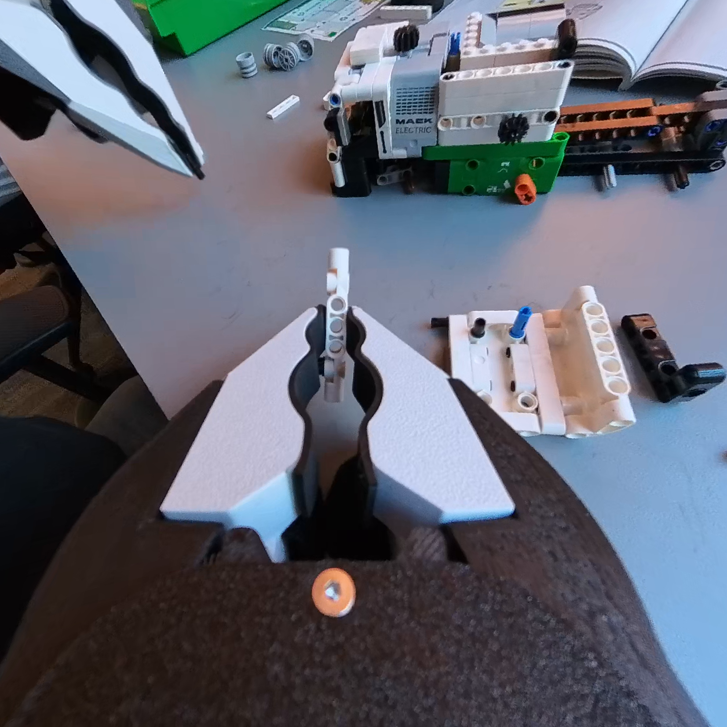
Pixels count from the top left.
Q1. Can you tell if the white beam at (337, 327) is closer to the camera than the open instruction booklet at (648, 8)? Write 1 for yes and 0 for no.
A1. 1

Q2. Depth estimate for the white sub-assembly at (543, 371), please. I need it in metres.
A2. 0.151 m.

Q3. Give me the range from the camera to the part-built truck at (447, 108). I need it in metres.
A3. 0.173 m.

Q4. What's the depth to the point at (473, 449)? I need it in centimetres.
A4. 7.8 cm.

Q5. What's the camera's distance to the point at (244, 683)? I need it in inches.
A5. 1.7 in.

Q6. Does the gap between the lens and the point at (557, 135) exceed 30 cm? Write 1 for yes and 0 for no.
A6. 0

